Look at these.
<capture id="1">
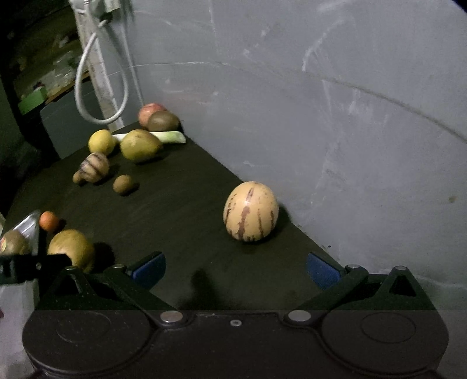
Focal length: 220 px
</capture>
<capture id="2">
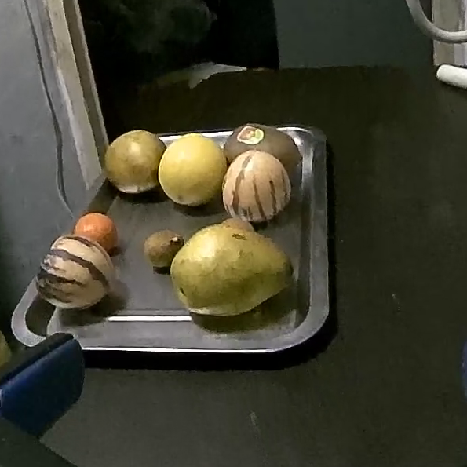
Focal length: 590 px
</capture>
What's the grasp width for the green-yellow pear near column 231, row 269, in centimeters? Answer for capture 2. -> 6.8 cm
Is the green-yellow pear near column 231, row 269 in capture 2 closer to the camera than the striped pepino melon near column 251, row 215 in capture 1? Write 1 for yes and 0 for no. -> 0
